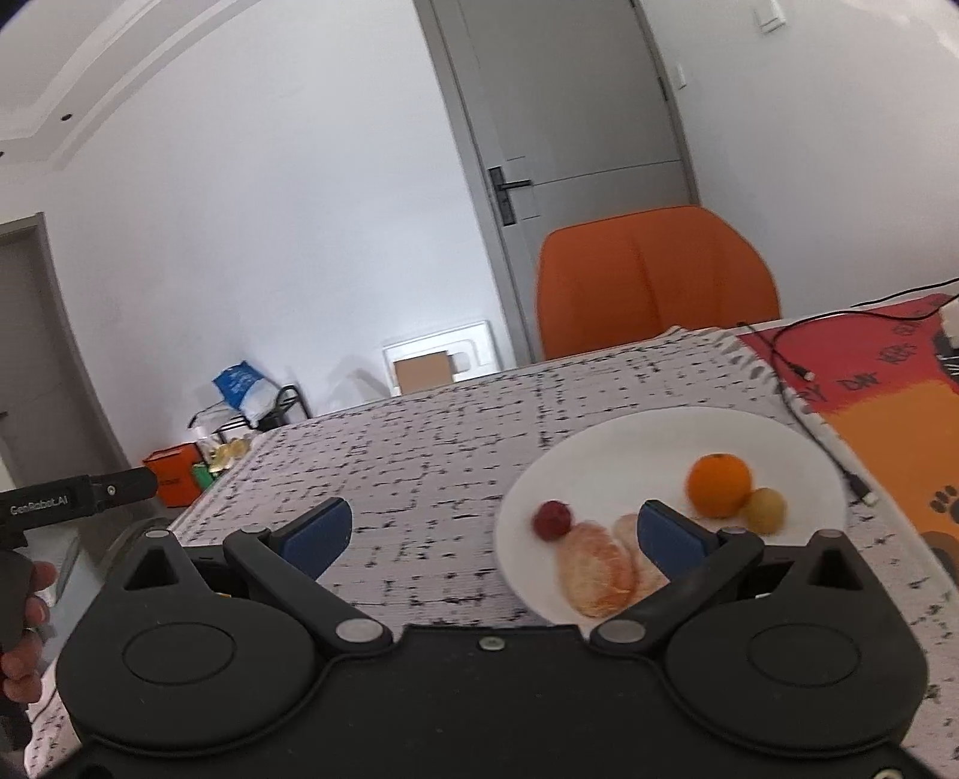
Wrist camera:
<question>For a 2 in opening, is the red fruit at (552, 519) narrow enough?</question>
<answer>Yes.</answer>
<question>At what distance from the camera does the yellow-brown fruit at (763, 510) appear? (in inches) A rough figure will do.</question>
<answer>Approximately 8 in.</answer>
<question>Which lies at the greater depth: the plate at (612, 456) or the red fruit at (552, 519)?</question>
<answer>The plate.</answer>
